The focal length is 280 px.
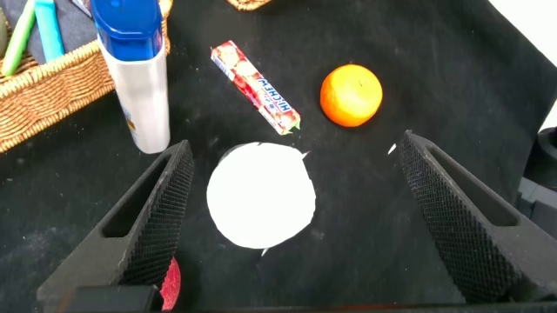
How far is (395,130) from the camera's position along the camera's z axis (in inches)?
15.27

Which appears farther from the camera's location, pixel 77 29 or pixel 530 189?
pixel 530 189

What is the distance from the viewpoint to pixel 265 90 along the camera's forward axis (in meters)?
0.321

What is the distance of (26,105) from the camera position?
0.734 ft

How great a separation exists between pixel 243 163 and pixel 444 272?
278 mm

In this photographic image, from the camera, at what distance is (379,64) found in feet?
1.384

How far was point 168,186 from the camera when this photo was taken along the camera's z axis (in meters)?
0.092

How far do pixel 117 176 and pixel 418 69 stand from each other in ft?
1.471

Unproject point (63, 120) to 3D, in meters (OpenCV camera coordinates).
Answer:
(-0.198, -0.033, 0.263)

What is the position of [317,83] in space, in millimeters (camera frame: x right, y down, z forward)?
(58, -96, 373)

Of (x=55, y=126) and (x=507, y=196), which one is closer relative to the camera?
(x=55, y=126)

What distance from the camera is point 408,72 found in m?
0.436

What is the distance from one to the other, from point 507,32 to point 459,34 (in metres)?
0.148

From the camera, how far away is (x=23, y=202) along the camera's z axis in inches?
9.16

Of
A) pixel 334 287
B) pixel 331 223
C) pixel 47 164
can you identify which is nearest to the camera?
pixel 47 164

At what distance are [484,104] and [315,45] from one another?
0.312 meters

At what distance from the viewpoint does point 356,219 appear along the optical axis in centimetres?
32.2

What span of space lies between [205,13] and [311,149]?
8.61 inches

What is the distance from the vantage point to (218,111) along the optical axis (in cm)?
31.5

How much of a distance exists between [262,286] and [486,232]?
0.230 m

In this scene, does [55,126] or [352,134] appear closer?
[55,126]

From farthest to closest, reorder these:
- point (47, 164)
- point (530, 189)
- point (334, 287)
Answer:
1. point (530, 189)
2. point (334, 287)
3. point (47, 164)

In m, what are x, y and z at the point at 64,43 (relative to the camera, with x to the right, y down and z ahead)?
(-0.193, -0.103, 0.258)
